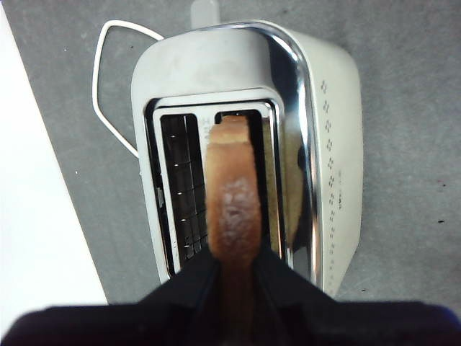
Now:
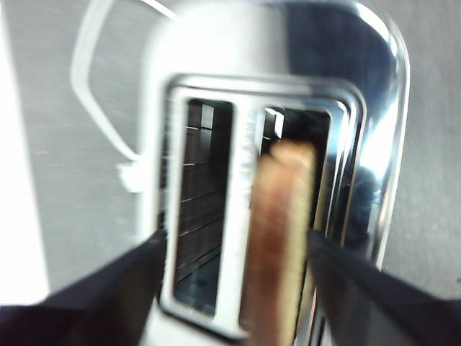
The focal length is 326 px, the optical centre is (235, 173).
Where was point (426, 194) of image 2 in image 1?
[396, 155]
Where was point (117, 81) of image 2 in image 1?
[125, 100]
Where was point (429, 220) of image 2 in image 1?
[403, 177]
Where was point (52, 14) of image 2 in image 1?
[63, 53]
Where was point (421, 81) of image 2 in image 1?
[373, 56]
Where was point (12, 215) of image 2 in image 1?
[63, 229]
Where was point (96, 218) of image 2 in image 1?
[130, 220]
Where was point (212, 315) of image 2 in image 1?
hidden
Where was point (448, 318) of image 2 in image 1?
on the gripper
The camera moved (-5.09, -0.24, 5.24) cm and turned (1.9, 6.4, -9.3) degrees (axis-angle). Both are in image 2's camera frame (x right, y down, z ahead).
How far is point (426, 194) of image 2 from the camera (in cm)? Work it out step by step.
Same point in image 1: (396, 155)
Lens distortion: small
Corrected for the turn = (396, 155) rotated by (-1.9, -6.4, 9.3) degrees = (353, 189)
Shift in x = 353 - 426 = -73 px
Pixels from centre = 353 - 235 = 118 px
Depth = (focal length * move right - pixels from centre * move ahead) / shift = (326 * (-5.09) - 118 * 5.24) / (-73) = (-1659.34 - 618.32) / (-73) = -2277.66 / (-73) = 31.2 cm
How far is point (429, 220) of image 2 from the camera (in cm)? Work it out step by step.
Same point in image 1: (403, 177)
Lens distortion: small
Corrected for the turn = (403, 177) rotated by (-1.9, -6.4, 9.3) degrees = (356, 210)
Shift in x = 356 - 429 = -73 px
Pixels from centre = 356 - 235 = 121 px
Depth = (focal length * move right - pixels from centre * move ahead) / shift = (326 * (-5.09) - 121 * 5.24) / (-73) = (-1659.34 - 634.04) / (-73) = -2293.38 / (-73) = 31.4 cm
